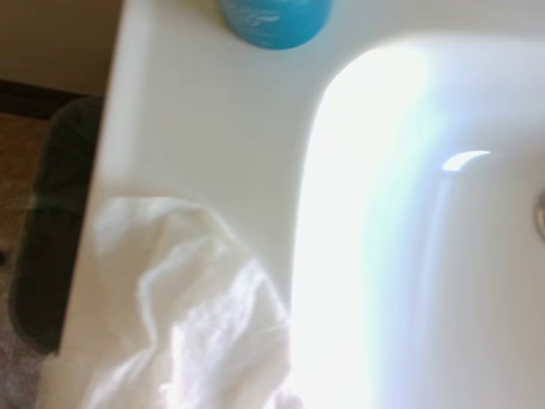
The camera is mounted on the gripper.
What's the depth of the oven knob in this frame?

This image doesn't seem to have an oven knob in it.

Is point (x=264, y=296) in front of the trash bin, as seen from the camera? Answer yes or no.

Yes.

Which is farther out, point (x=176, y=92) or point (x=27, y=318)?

Point (x=27, y=318).

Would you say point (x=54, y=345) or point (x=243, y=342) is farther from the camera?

Looks like point (x=54, y=345).

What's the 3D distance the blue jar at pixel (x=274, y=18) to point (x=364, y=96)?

I get 74 millimeters.

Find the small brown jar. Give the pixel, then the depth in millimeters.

This image doesn't seem to have a small brown jar in it.

